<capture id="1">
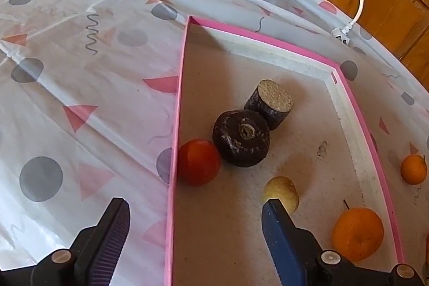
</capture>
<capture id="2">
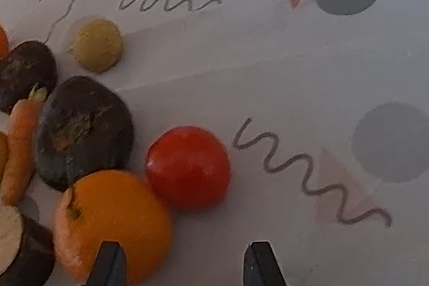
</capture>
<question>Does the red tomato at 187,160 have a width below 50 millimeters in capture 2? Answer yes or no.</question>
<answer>Yes</answer>
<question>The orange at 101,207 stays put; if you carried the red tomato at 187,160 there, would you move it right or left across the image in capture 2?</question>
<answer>left</answer>
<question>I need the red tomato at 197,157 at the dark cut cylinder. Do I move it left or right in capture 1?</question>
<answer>right</answer>
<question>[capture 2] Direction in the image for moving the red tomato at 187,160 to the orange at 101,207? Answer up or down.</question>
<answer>down</answer>
